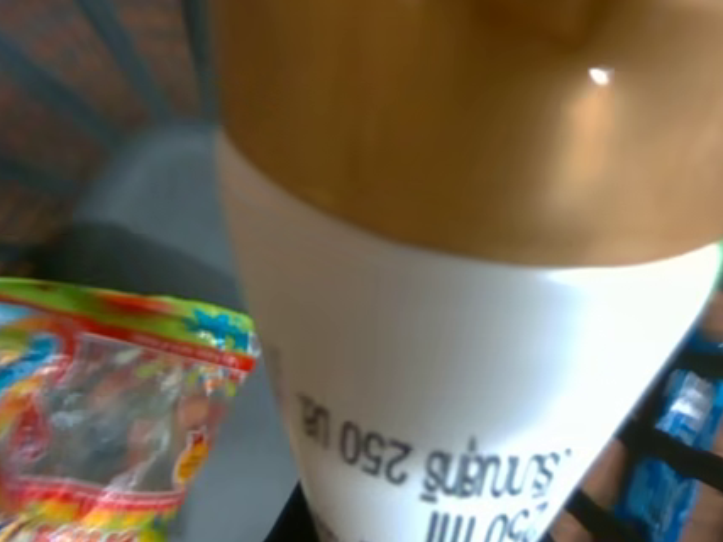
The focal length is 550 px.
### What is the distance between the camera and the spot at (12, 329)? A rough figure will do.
28 centimeters

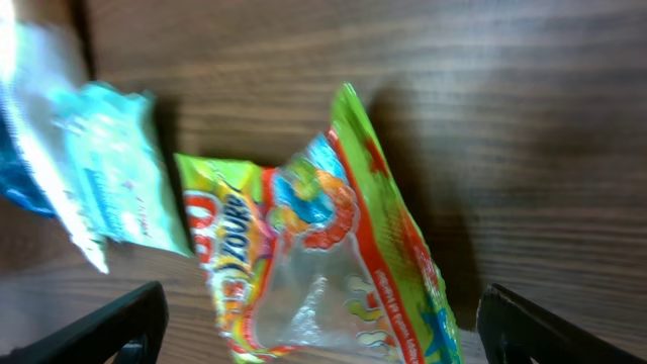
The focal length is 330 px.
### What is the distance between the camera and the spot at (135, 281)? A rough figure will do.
30 centimeters

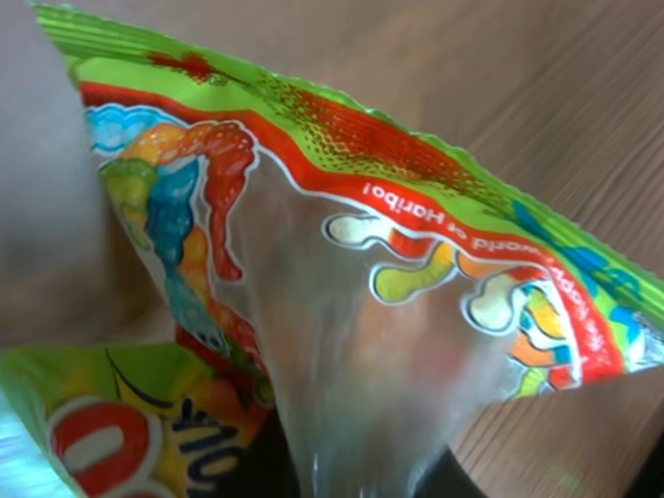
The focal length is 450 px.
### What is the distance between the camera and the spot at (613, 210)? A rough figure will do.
31 centimeters

